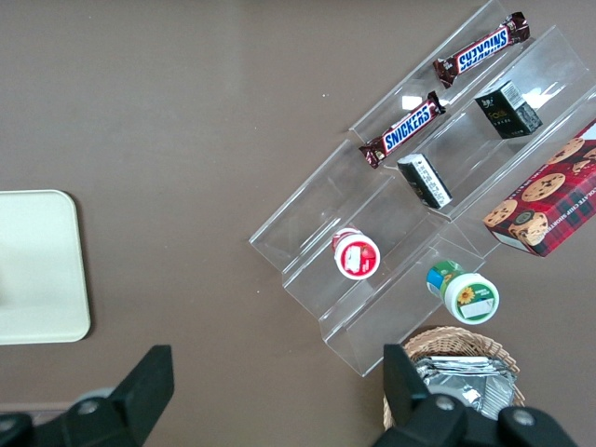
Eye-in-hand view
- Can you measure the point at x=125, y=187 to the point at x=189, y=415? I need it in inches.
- 15.8 in
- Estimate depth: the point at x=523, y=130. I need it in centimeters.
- 43.6 cm
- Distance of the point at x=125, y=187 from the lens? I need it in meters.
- 0.586 m
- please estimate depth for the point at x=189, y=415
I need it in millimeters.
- 639 mm
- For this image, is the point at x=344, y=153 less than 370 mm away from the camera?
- nope
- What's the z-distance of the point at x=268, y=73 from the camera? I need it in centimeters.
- 56.8 cm
